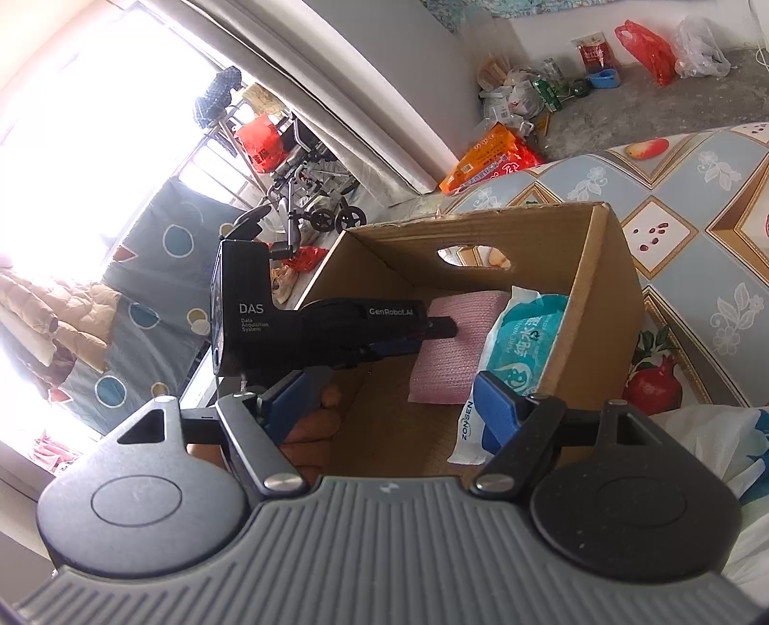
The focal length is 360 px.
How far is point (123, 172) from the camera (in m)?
1.963
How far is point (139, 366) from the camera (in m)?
1.871
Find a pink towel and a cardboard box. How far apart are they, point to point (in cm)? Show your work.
Pink towel: pixel (447, 363), depth ≈ 31.0 cm
Cardboard box: pixel (572, 250), depth ≈ 23.3 cm
Difference across the image ≈ 12.1 cm
Depth difference = 31.0 - 23.3 = 7.7 cm
Total distance = sqrt(difference across the image^2 + depth difference^2) = sqrt(12.1^2 + 7.7^2) = 14.3 cm
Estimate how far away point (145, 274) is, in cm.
190.5
